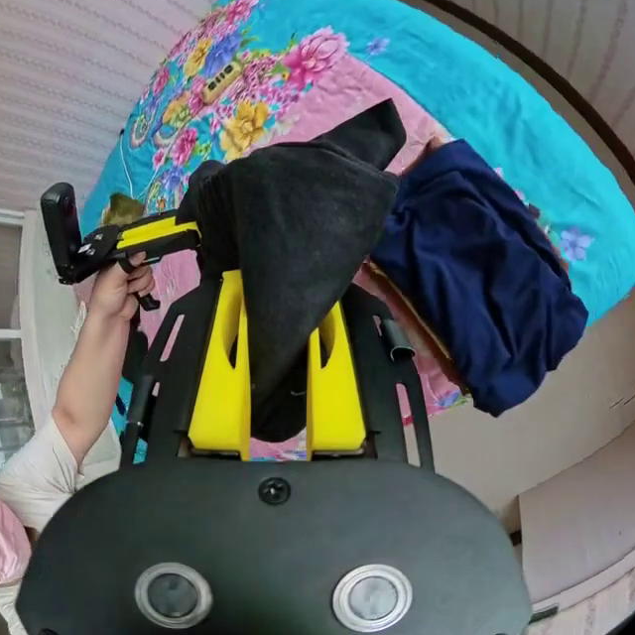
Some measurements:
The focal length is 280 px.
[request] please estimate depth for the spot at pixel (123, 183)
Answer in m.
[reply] ~1.207 m
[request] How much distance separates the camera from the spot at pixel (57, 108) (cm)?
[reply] ~81.2 cm
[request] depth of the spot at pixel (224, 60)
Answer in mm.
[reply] ~748 mm
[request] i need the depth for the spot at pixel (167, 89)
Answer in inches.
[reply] ~37.6 in
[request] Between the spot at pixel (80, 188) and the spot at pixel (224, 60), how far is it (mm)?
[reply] ~1592 mm
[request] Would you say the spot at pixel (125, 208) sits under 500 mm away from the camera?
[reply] no
